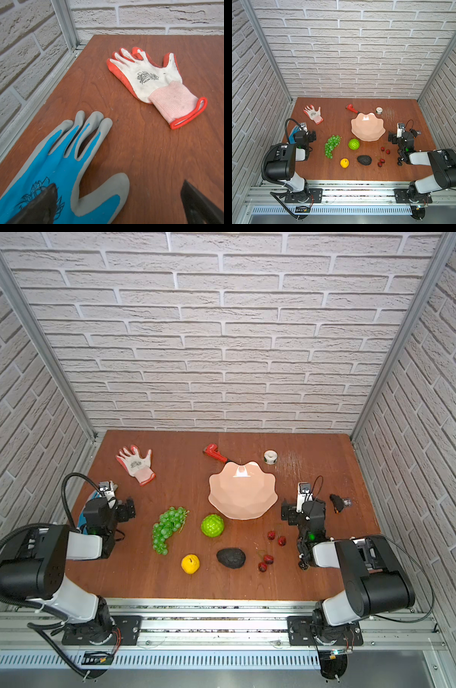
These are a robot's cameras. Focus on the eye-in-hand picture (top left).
### Am I, at my fingertips, closer than 4.9 cm to the blue glove located at (52, 164)? Reply YES or NO.
NO

